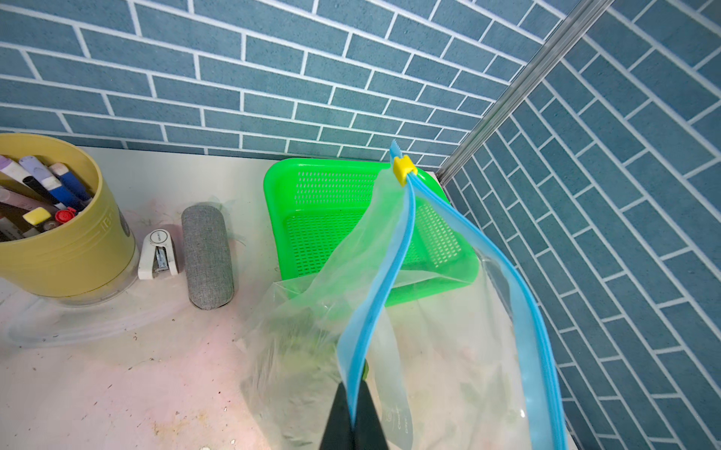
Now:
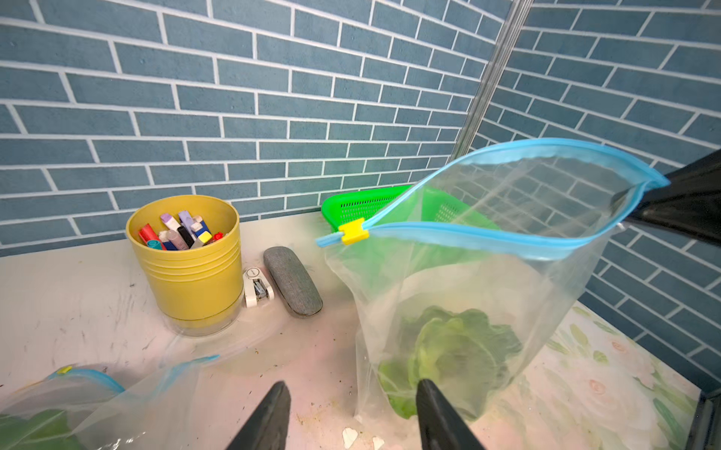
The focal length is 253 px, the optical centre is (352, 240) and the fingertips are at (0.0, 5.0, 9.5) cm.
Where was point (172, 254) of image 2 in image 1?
out of view
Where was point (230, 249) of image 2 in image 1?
[89, 231]
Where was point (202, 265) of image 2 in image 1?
[38, 256]
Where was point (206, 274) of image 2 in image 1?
[52, 262]
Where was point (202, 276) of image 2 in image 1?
[46, 265]
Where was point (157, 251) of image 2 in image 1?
out of view
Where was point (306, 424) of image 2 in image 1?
[161, 435]
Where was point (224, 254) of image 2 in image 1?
[78, 239]
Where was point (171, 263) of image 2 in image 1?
out of view
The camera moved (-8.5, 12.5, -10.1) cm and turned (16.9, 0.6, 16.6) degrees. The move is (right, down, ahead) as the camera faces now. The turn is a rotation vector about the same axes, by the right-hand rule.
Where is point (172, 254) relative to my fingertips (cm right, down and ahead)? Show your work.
Same point in image 1: out of view, so can't triangulate
Depth by eye ≈ 26.5 cm
Right of the camera ≈ -18.8 cm
Down from the camera ≈ 1.3 cm
Offset = (right, down, depth) - fingertips = (-18.8, 1.3, 26.5) - (0.0, 5.0, 9.5) = (-18.8, -3.7, 17.0) cm
Between the fingers? no
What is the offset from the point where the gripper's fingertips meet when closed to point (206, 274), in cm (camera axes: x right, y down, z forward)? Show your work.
Same point in image 1: (52, 262)
Lens distortion: small
Corrected for the turn = (52, 262) rotated by (-16.9, -0.6, -16.6) degrees = (38, 443)
Parallax in y = 443 - 274 = 169 px
Pixels from centre = 443 - 240 = 203 px
Depth = (focal length · move down - pixels from centre · move ahead) / parallax = (253 · 12.5 - 203 · (-10.1)) / 169 = (3162.5 - (-2050.3)) / 169 = 5212.8 / 169 = 30.8 cm
Right of the camera ≈ -17.8 cm
Down from the camera ≈ 3.8 cm
Offset = (right, down, depth) - fingertips = (-17.8, 3.8, 30.8) - (0.0, 5.0, 9.5) = (-17.8, -1.2, 21.3) cm
Between the fingers? no
